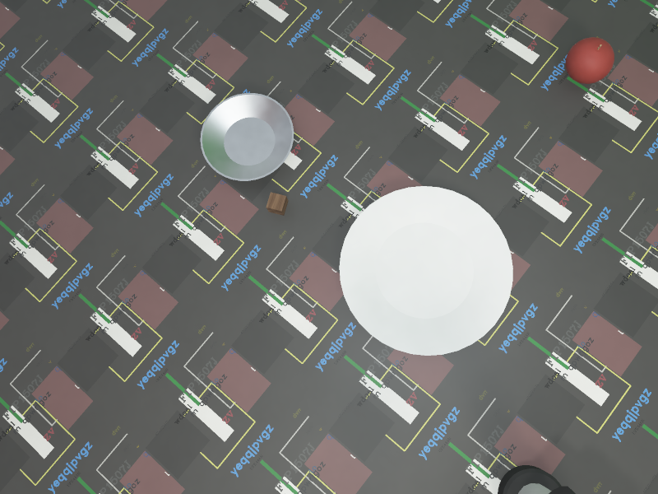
### The cube located at (277, 203) — depth?
32.9 in

### Range to the point at (434, 294)?
31.9 in

### is the camera less than 60 in away from the plate located at (426, 270)
Yes or no?
yes

### Guess how far the point at (478, 239) is from the lens.
32.2 in

### What distance is the point at (271, 201) from the camera at?
32.9 in

